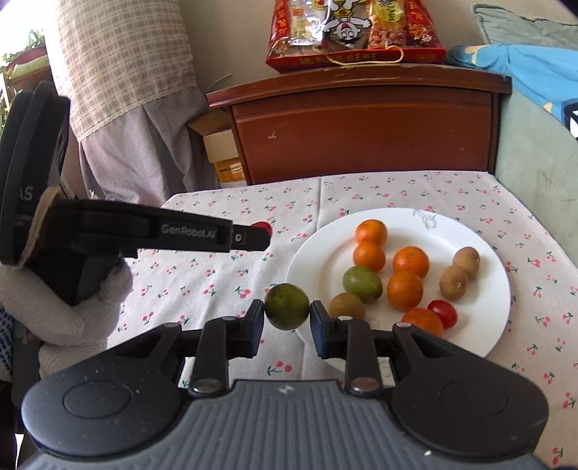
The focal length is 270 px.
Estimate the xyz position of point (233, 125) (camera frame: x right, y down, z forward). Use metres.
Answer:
(-0.091, -0.205, 0.431)

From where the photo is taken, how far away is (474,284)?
0.624ft

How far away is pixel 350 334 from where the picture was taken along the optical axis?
85mm

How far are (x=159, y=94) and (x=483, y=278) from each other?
680 mm

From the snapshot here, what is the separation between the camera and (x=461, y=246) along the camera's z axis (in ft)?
0.74

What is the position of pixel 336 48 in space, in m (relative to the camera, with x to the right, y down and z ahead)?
(0.108, -0.412, 0.455)

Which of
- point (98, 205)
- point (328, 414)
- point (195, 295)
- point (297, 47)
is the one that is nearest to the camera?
point (328, 414)

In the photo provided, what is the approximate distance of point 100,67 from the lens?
1.293 ft

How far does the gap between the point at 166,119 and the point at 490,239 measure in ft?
2.14

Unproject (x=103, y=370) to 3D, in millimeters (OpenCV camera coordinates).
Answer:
(-48, 33, 53)

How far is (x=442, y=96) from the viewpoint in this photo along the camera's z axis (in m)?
0.30

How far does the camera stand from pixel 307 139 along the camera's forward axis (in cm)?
40.8

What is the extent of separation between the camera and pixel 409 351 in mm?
69

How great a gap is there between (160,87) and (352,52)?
1.432 feet

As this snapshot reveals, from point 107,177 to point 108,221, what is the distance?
60.7 centimetres

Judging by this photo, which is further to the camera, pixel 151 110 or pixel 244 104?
pixel 151 110

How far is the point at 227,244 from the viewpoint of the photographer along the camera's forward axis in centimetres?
13.4

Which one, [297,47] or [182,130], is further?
[182,130]

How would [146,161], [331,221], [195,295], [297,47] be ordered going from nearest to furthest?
[195,295] < [331,221] < [297,47] < [146,161]

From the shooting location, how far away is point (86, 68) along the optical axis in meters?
0.38

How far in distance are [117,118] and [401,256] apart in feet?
2.06

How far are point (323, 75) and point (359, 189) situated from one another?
6.83 inches

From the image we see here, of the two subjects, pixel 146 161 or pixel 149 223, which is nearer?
pixel 149 223
